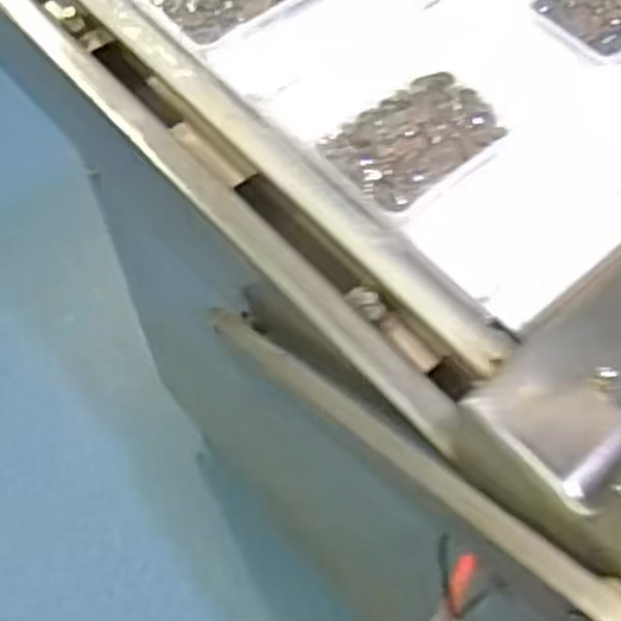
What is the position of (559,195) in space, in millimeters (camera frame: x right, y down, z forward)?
(199, -92, 694)

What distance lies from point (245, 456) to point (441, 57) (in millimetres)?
775

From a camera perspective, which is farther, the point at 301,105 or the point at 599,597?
the point at 301,105

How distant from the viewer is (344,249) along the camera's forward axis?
0.661 meters

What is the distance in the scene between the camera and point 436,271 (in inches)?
24.69

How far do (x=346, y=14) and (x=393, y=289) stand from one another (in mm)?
286

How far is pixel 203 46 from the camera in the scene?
763mm

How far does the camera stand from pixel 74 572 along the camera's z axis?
1.359 m

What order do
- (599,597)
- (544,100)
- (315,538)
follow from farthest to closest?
(315,538)
(544,100)
(599,597)

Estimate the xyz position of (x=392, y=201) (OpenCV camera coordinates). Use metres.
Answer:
(0.062, -0.083, 0.668)

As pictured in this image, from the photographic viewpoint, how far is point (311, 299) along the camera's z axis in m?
0.620

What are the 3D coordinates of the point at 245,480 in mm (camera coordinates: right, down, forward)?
(-91, 242, 1366)

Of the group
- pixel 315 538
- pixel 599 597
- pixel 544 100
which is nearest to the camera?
pixel 599 597

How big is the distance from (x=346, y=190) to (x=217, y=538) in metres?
0.812

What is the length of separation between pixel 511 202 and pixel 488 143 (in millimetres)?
55

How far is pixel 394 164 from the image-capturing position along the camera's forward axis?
68.5 cm

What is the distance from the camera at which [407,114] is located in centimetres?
71.3

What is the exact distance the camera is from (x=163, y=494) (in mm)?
1400

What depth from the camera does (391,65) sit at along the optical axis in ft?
2.463

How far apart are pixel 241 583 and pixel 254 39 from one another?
0.826 m

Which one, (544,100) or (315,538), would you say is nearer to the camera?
(544,100)

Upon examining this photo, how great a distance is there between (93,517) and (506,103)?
3.135 feet
